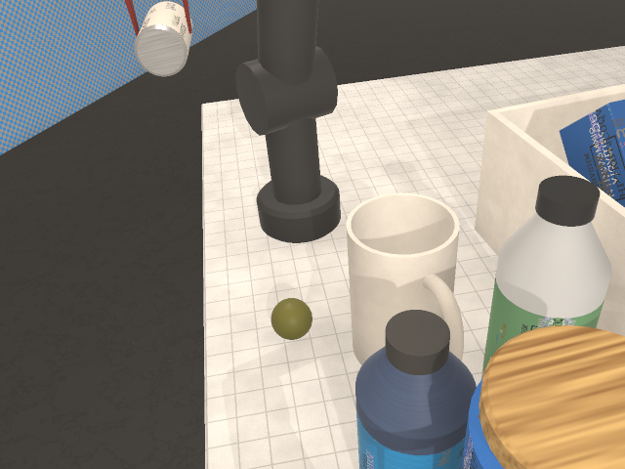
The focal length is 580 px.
camera range to the point at column 2, row 21	233 cm
Euclidean distance the can located at column 163, row 39 to the mug located at column 397, row 275	52 cm
the can located at column 163, row 39 camera range	72 cm
the bottle located at column 413, row 398 vs the ball located at column 291, row 319 nearer	the bottle
how much farther the point at column 40, row 316 is than the point at column 517, row 107	112 cm
larger camera distance the point at column 429, row 218 or the point at column 571, row 305	the point at column 429, row 218
